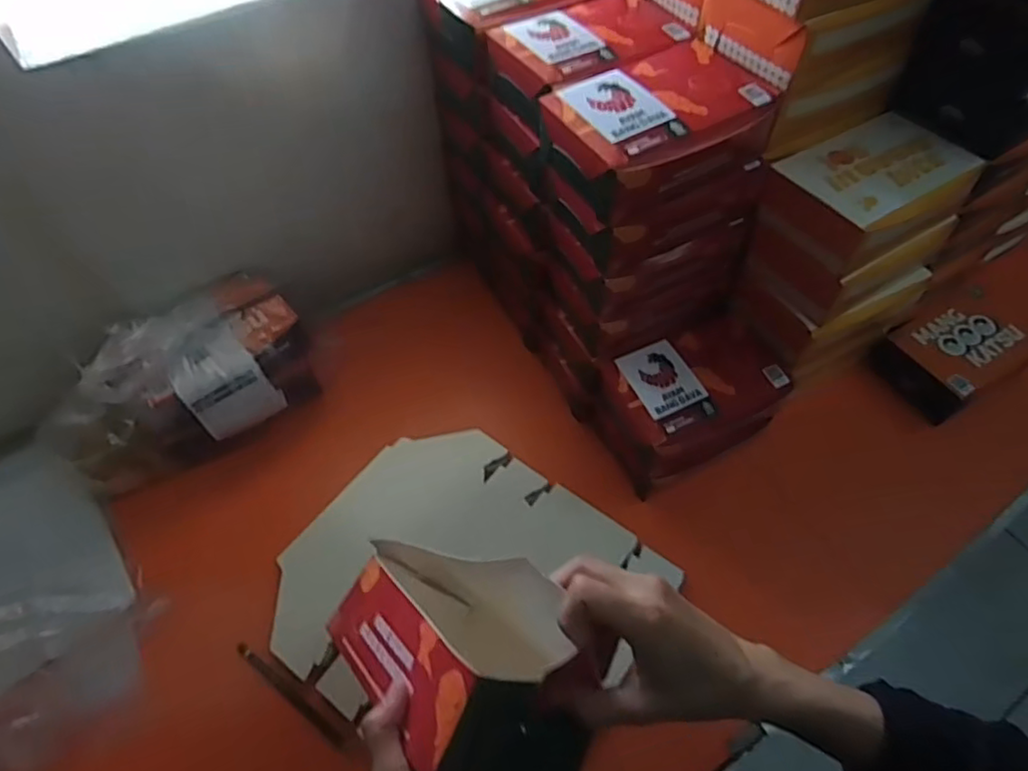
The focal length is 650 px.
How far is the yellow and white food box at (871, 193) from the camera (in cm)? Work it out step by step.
Edges: (761, 214), (983, 164)
Real size ~ 21.6 cm
Apparent size = sqrt((983 - 761)**2 + (214 - 164)**2) = 228 px
Depth = focal length * real size / apparent size = 650 * 21.6 / 228 = 61.6 cm
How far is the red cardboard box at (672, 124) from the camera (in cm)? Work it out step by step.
Edges: (557, 178), (763, 82)
Real size ~ 19.8 cm
Apparent size = sqrt((763 - 557)**2 + (178 - 82)**2) = 227 px
Depth = focal length * real size / apparent size = 650 * 19.8 / 227 = 56.7 cm
